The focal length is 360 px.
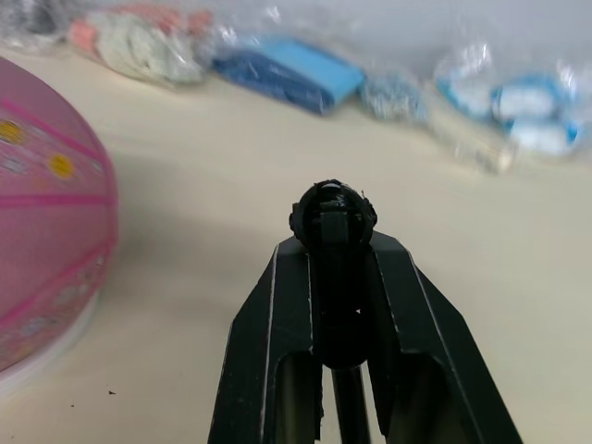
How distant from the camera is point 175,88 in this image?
0.49 metres

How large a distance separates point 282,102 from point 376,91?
0.13 m

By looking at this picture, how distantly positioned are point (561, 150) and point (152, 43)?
53.6cm

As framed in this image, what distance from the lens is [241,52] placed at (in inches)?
18.85

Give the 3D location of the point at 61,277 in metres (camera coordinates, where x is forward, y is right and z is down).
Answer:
(0.177, -0.112, 0.027)

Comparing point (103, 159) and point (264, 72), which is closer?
point (103, 159)

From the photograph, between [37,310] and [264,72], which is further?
[264,72]

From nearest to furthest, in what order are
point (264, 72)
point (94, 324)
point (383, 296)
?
point (383, 296), point (94, 324), point (264, 72)

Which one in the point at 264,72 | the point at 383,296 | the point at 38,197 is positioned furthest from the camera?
the point at 264,72

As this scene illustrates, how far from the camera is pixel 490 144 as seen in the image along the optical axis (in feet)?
1.38

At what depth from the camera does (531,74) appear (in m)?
0.43

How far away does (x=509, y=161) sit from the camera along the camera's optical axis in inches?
16.09

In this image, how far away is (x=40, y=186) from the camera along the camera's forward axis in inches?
6.48

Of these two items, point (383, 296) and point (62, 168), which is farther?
point (62, 168)

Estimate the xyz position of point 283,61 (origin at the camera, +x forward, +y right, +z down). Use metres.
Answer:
(0.468, -0.008, -0.208)

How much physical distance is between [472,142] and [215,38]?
369 mm

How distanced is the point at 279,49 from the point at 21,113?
38.9 centimetres

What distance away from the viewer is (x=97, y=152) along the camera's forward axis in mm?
202

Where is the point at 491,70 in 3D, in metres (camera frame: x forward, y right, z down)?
(0.492, 0.281, -0.209)

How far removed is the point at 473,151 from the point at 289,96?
0.771 feet

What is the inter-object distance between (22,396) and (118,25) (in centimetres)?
50.2

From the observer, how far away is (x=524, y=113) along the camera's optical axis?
413 millimetres

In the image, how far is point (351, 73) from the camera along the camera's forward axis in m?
0.48
